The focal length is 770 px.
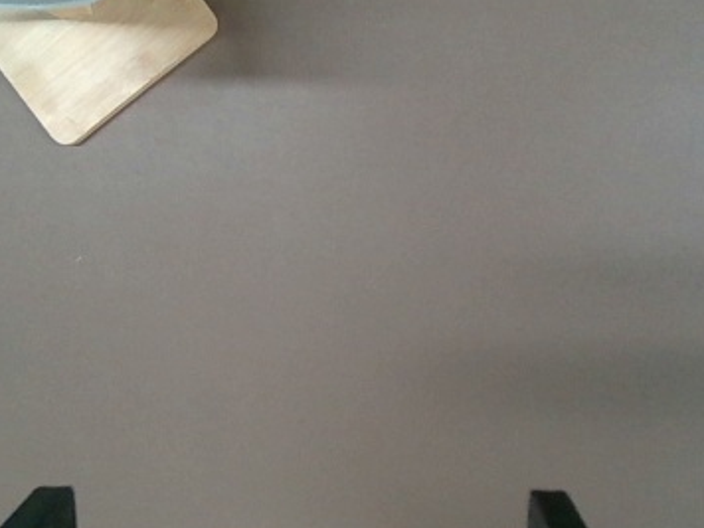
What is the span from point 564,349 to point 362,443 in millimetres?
179

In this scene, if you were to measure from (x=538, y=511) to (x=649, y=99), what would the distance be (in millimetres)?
518

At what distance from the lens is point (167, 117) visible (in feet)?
1.983

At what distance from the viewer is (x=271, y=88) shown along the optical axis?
59.8cm

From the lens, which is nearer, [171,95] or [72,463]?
[171,95]

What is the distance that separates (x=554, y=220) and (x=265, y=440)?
292mm

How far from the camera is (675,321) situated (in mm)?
605

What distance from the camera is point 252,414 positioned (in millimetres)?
629

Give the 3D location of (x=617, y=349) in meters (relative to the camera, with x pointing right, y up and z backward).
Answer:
(0.211, -0.067, -0.610)

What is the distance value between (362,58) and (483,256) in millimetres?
181

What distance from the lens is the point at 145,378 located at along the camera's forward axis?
630 millimetres

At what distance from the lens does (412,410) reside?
2.044 feet

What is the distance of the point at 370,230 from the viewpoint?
0.608 meters

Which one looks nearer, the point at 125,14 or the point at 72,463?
the point at 125,14

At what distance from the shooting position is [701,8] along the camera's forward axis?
57.7cm

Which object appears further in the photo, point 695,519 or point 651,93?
point 695,519

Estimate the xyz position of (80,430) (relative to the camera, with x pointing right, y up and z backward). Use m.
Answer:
(-0.225, -0.137, -0.638)

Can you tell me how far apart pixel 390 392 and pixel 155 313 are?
20.1 centimetres

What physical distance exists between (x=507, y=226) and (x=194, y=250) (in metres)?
0.249

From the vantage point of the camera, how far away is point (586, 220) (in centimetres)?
59.9

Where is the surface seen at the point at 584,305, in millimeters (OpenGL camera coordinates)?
(184, -33, -607)
